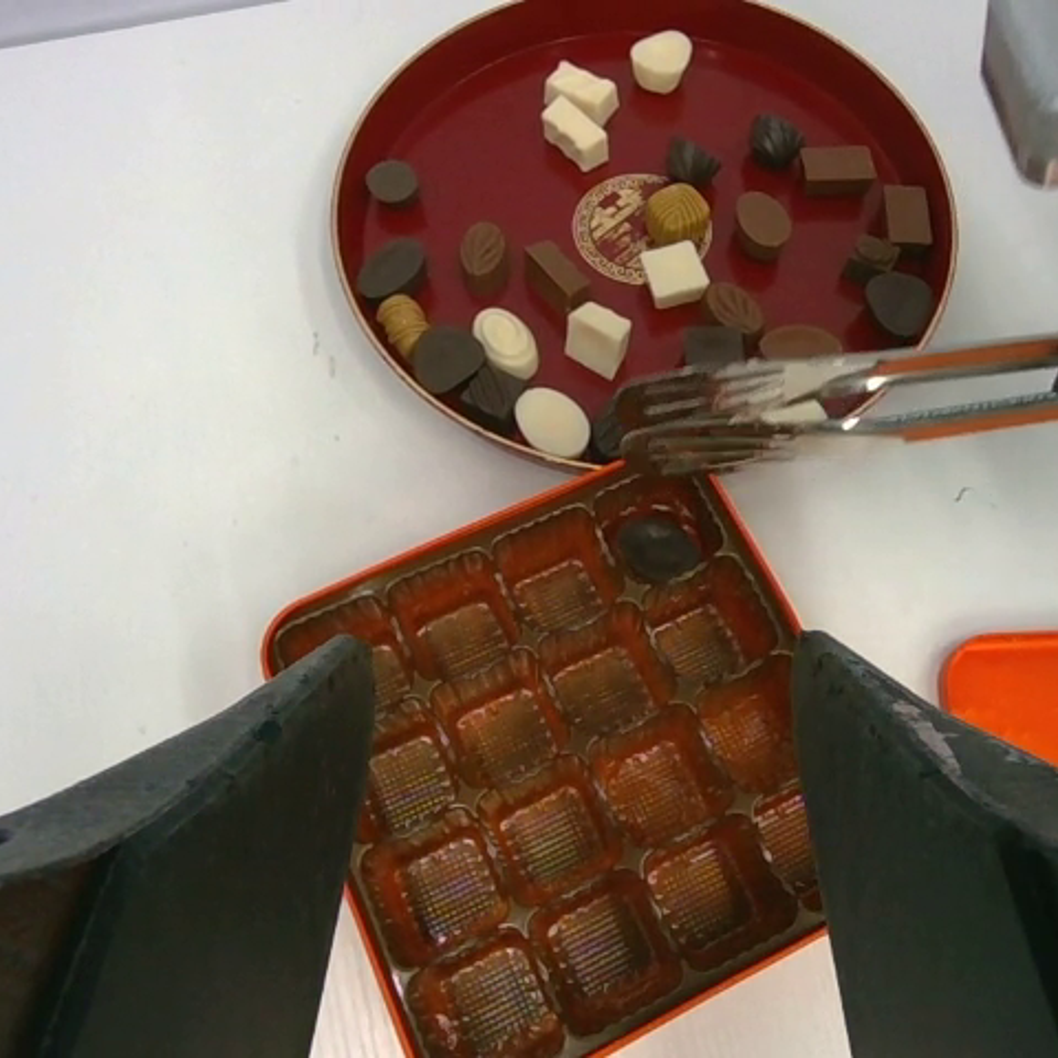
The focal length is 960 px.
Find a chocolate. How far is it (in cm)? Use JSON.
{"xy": [840, 166], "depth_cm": 47.8}
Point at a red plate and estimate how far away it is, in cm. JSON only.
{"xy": [450, 120], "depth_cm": 50.4}
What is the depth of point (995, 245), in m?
0.484
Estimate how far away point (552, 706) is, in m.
0.350
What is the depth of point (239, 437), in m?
0.435
